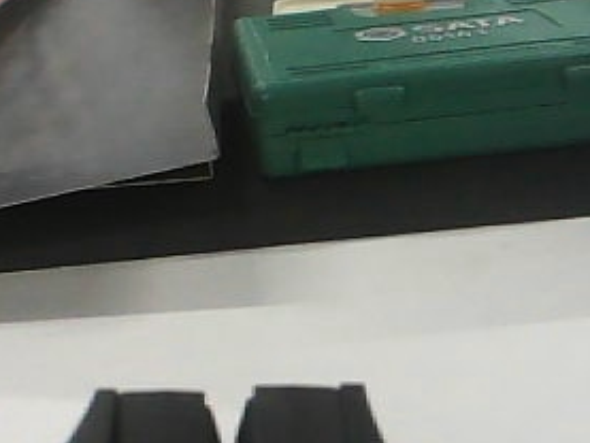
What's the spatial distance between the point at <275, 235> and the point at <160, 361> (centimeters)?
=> Somewhere around 18 centimeters.
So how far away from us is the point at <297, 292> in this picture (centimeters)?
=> About 70 centimeters from the camera.
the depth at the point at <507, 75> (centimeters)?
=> 79 centimeters.
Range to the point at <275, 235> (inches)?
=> Around 31 inches.
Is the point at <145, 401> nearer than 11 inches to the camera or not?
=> Yep.
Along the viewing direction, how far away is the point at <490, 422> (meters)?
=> 0.55 meters or so.
